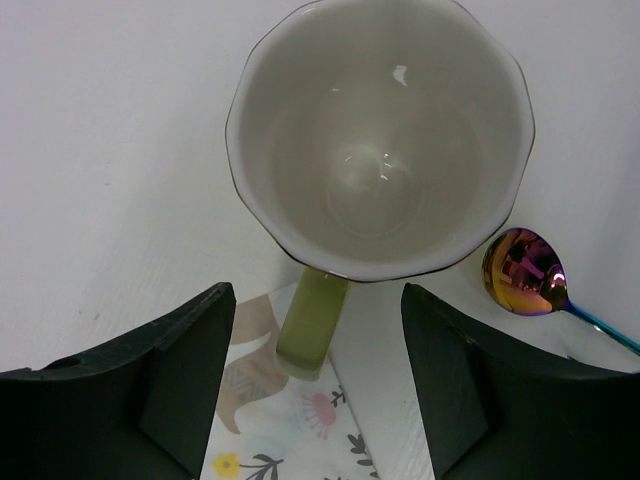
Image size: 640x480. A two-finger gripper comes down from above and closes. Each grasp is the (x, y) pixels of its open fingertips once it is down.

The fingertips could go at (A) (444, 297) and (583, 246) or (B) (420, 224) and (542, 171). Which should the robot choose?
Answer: A

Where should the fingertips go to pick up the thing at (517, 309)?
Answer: [[458, 292], [569, 255]]

